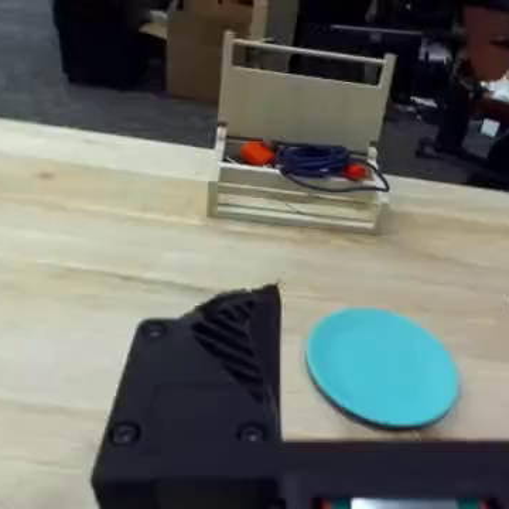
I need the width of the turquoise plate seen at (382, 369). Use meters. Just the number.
0.116
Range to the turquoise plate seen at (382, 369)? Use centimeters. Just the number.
38.8
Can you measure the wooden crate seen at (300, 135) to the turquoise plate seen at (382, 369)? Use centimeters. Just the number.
30.9
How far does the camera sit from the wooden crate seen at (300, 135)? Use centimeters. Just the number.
59.2
